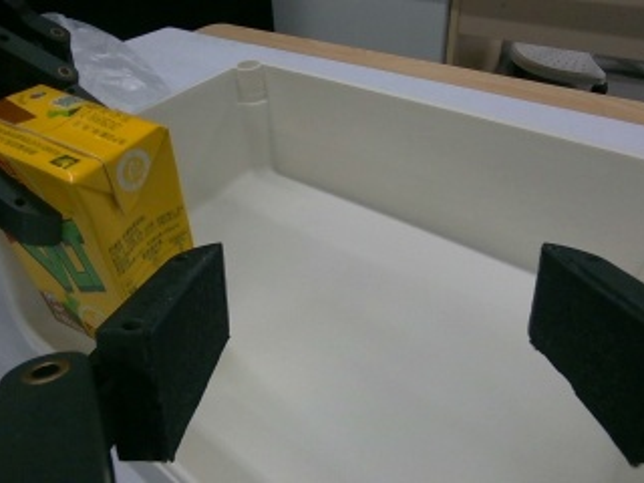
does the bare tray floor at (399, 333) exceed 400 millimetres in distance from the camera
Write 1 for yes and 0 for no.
0
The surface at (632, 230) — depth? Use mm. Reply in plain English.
The surface at (632, 230) sits about 204 millimetres away.
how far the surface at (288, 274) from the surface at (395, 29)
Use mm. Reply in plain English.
My estimate is 1458 millimetres.
